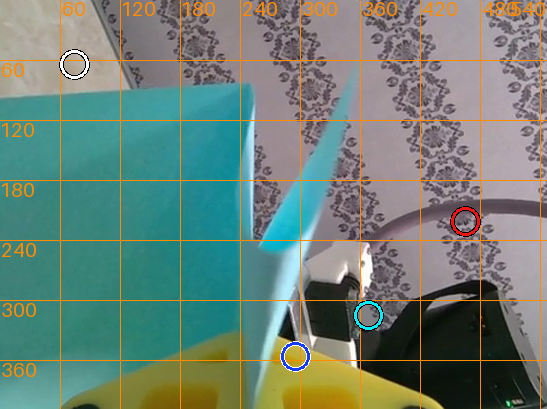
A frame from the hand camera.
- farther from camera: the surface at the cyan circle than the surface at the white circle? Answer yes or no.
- Yes.
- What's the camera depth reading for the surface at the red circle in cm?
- Approximately 70.4 centimetres.
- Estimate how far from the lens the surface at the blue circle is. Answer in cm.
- Approximately 8.0 centimetres.
